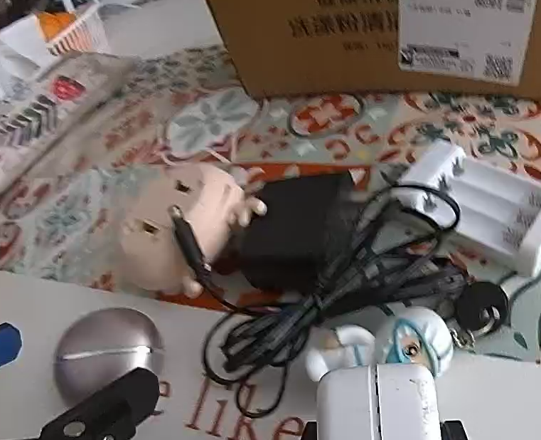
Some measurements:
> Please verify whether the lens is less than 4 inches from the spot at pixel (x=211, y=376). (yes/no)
No
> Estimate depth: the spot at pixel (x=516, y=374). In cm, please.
14 centimeters from the camera.
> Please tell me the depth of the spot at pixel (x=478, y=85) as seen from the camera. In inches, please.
10 inches, roughly.
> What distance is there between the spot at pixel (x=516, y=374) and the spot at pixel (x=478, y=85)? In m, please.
About 0.18 meters apart.
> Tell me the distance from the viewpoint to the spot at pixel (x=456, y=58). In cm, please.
Its depth is about 24 centimeters.
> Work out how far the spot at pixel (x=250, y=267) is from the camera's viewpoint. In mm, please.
Its depth is about 187 millimeters.
